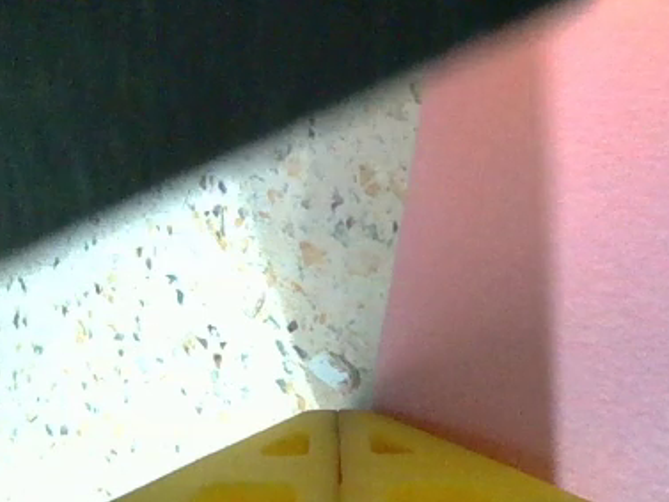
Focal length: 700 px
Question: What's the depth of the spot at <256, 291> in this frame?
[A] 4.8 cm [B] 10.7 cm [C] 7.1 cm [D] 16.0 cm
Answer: [B]

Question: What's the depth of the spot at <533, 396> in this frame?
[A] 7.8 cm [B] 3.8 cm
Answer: [A]

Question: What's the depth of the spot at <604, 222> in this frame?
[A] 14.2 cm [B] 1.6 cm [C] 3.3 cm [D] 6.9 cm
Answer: [D]

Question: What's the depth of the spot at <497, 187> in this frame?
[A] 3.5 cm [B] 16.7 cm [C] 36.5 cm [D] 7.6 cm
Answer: [D]

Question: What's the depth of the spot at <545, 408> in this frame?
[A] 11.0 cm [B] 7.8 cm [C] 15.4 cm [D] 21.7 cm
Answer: [B]

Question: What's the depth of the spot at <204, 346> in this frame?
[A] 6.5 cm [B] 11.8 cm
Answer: [B]

